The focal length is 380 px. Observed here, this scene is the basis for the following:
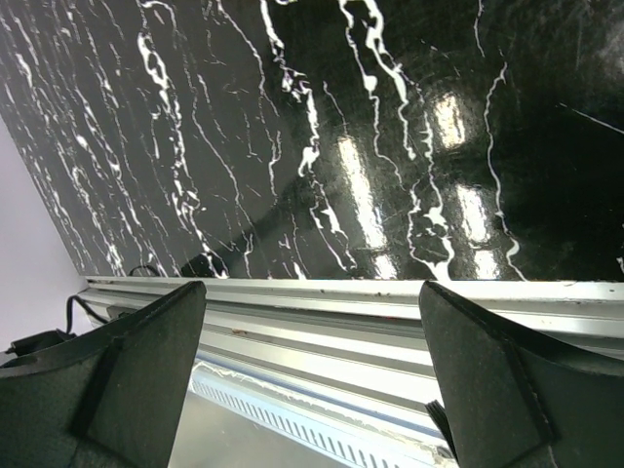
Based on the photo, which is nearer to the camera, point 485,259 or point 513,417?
point 513,417

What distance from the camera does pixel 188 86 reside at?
26.8 centimetres

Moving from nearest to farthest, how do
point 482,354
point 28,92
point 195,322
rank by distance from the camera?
point 482,354 → point 195,322 → point 28,92

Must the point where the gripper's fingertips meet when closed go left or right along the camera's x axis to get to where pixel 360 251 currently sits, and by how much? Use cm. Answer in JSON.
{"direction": "right", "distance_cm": 2.7}

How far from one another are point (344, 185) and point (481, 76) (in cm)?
8.7

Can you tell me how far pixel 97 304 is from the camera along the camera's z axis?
0.680m

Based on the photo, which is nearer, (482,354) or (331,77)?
(482,354)

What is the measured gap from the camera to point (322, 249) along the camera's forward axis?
24.1 cm

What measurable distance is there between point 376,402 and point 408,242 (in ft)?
0.418

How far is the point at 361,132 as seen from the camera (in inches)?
7.47

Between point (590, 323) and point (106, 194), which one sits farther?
point (106, 194)

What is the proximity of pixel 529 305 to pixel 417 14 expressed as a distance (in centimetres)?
13.2

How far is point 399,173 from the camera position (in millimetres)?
184

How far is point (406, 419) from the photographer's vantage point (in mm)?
247

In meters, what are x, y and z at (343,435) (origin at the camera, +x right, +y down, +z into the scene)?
(0.022, 0.157, 0.302)

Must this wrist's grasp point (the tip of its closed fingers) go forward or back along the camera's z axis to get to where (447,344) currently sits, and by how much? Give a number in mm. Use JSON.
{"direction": "back", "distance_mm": 31}

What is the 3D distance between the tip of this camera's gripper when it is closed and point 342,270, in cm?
8.9

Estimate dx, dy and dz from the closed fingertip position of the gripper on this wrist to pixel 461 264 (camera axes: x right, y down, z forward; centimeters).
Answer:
(7.1, -0.7, 3.2)

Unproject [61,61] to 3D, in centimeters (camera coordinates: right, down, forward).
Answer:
(-26.6, -18.5, 39.6)

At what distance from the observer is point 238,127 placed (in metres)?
0.250

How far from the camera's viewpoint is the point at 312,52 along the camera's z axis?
7.50 inches

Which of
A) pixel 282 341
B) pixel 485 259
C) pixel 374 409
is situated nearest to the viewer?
pixel 485 259

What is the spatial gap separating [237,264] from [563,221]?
23.6cm

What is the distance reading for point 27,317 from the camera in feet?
2.369

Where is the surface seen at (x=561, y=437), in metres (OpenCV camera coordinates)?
(0.042, 0.034, 0.065)

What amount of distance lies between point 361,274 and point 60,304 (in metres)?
0.768

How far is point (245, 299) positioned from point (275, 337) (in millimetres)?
43
